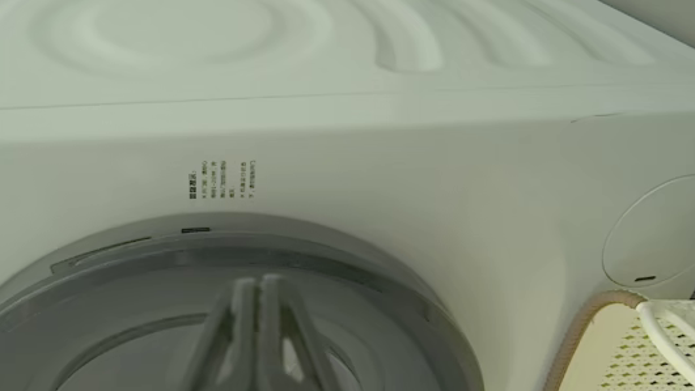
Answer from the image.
Please report the distance between the lens and point (43, 158).
About 381 mm
So which is further, point (276, 17) or point (641, 139)?
Point (276, 17)
Give me the range from the camera to the white washing machine near (423, 166).
About 453 mm
